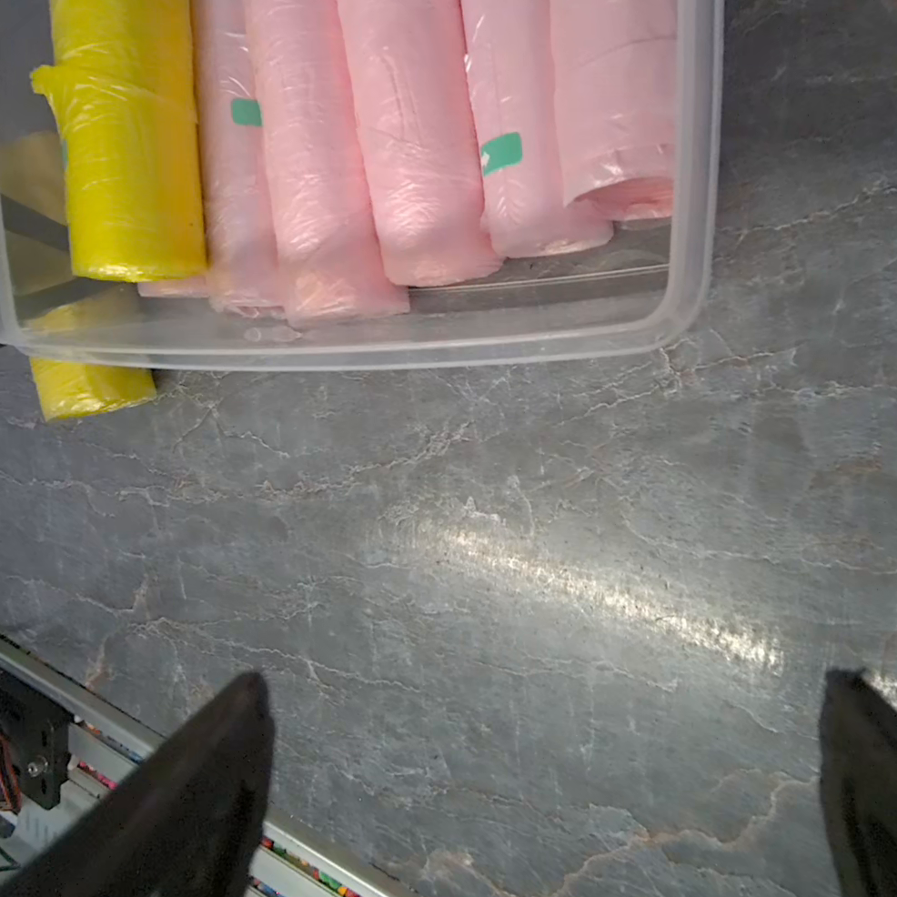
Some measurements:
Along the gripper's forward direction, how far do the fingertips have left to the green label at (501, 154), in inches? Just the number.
6.2
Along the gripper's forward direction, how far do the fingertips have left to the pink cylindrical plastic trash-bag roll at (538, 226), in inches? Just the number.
5.8
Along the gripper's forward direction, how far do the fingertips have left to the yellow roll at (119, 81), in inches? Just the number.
7.2
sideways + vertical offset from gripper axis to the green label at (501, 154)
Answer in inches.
left by 0.6, up by 2.1
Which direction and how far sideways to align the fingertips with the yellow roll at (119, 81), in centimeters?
left by 15.8
